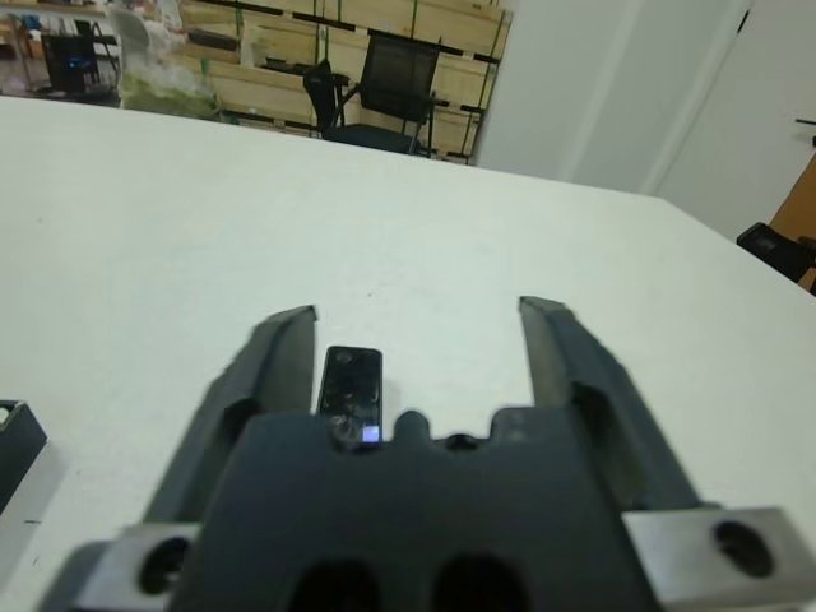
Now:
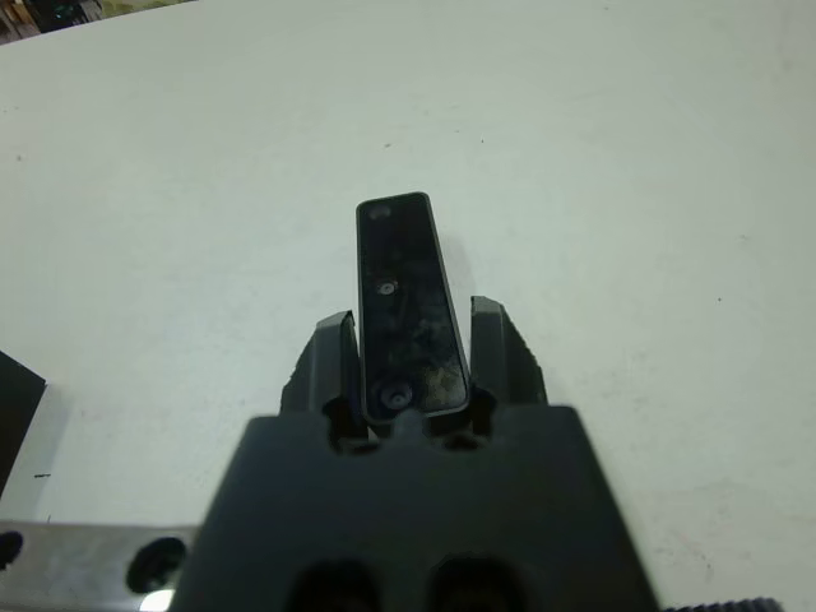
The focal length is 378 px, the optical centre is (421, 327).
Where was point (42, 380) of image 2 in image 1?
[45, 436]
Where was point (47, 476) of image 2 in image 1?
[38, 523]
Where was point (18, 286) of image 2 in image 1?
[27, 345]
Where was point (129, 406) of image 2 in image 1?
[122, 474]
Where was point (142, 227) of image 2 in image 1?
[153, 319]
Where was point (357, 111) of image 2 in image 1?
[348, 263]
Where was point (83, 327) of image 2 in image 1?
[88, 396]
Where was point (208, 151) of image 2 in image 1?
[221, 265]
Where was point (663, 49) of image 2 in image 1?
[569, 269]
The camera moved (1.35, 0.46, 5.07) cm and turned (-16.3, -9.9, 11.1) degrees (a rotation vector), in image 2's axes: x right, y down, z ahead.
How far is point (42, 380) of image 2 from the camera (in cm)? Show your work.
Match in image 1: (45, 436)
Lens distortion: too large to triangulate
Depth ≈ 11.9 cm
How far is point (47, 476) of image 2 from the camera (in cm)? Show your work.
Match in image 1: (38, 523)
Lens distortion: too large to triangulate
Depth ≈ 10.2 cm
